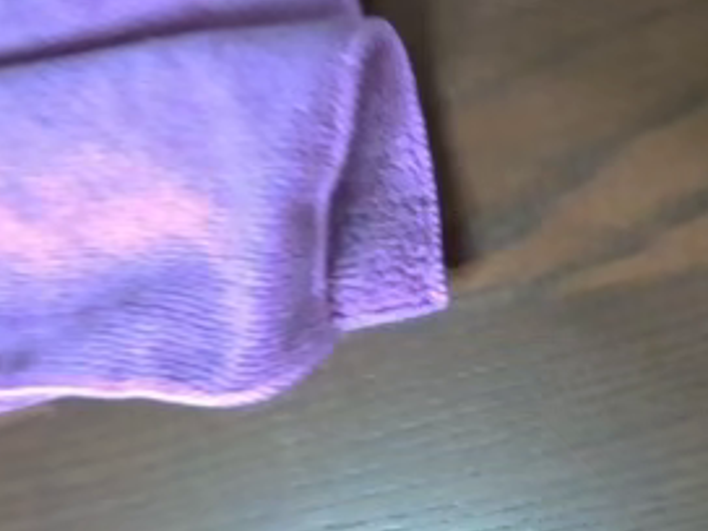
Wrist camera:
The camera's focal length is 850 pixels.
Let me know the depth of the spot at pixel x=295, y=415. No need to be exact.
About 223 mm

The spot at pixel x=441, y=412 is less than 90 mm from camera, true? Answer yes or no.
No

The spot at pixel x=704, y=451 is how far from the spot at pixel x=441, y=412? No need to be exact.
About 65 mm

